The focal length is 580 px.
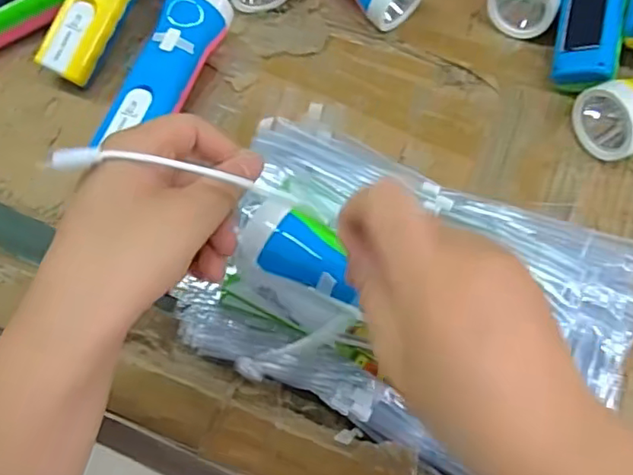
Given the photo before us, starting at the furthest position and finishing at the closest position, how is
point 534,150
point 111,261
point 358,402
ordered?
point 534,150
point 358,402
point 111,261

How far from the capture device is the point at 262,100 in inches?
17.97

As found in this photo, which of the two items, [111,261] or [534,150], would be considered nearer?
[111,261]

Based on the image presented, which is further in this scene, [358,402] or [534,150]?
[534,150]

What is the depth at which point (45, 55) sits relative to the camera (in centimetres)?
43.4

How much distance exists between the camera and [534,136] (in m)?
0.436

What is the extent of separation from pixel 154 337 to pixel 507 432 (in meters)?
0.235

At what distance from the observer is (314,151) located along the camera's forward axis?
40.2cm

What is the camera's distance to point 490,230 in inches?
14.55

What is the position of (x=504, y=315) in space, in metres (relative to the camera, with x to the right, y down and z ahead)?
(0.066, 0.027, 0.206)

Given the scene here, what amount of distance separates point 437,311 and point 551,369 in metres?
0.048

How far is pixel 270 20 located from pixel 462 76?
6.70 inches

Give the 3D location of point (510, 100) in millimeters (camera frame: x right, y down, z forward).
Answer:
(149, -107, 448)

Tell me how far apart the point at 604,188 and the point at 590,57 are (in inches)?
3.73

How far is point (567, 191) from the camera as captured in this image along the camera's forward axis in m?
0.416

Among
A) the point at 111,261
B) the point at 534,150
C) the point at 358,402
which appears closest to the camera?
the point at 111,261

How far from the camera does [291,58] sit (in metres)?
0.475

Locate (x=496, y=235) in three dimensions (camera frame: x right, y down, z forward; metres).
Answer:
(0.112, -0.002, 0.367)

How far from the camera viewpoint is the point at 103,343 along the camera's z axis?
229 millimetres

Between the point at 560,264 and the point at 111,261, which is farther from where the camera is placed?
the point at 560,264

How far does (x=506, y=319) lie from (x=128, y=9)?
0.394 metres

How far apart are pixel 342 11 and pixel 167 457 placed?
1.393ft

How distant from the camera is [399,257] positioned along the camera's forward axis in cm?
20.6
